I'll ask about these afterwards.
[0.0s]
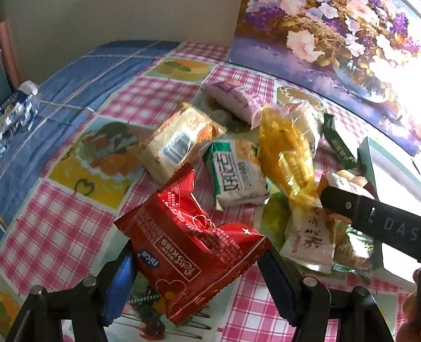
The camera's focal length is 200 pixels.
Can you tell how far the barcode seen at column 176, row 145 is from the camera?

0.185 meters

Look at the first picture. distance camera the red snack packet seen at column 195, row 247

0.088 meters

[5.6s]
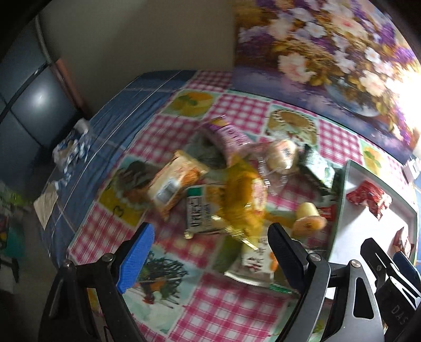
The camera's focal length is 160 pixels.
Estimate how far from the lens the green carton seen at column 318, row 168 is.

0.204 meters

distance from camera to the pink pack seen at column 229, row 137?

0.252 meters

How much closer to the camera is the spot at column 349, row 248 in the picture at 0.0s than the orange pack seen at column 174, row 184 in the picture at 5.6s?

0.078 meters

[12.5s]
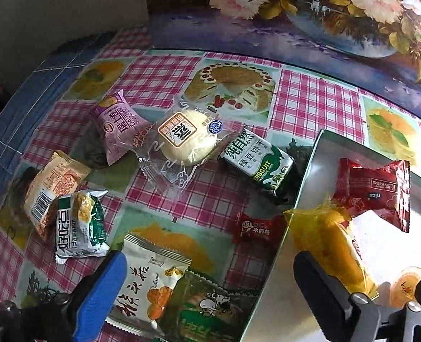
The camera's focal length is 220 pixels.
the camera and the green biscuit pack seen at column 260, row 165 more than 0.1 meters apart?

yes

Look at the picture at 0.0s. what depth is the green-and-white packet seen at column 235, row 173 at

0.179 meters

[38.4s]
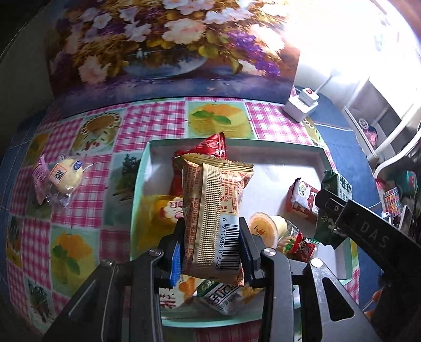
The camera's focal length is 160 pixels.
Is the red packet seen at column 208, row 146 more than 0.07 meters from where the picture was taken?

yes

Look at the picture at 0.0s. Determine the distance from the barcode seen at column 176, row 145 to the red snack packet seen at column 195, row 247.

0.117 meters

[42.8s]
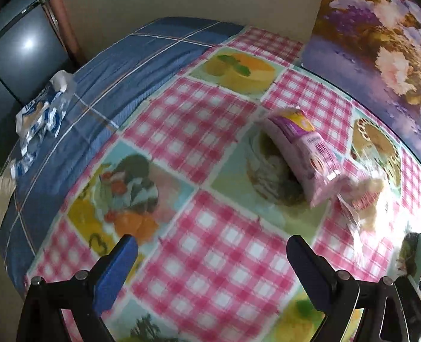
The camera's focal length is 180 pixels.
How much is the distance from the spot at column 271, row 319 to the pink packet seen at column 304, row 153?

0.153 meters

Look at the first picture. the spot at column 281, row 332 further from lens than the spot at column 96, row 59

no

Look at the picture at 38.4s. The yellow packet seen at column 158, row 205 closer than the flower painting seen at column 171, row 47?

yes

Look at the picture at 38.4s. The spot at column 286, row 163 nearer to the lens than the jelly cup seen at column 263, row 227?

no

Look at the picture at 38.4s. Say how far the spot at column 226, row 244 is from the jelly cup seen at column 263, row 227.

0.093 meters

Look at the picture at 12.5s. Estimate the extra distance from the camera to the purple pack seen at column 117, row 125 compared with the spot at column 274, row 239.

0.055 meters

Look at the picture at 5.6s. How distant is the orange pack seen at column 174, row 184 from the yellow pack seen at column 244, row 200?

0.105 meters

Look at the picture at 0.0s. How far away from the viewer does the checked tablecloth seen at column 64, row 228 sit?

0.149 meters

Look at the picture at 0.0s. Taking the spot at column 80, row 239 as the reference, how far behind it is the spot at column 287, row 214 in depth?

0.042 meters

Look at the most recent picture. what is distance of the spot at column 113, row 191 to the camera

0.176 meters

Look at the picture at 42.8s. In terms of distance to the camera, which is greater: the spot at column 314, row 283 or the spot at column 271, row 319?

the spot at column 271, row 319

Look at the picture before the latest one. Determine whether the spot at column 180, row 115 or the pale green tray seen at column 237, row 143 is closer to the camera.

the pale green tray seen at column 237, row 143

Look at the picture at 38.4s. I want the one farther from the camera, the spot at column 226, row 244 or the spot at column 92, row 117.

the spot at column 92, row 117

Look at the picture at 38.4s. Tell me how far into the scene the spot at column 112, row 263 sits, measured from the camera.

0.061 meters

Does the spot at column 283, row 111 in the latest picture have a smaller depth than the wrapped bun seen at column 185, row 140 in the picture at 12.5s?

yes

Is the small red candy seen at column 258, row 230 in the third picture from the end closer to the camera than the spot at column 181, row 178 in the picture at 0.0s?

no

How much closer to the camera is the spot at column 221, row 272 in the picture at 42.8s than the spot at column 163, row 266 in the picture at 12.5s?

0.032 meters

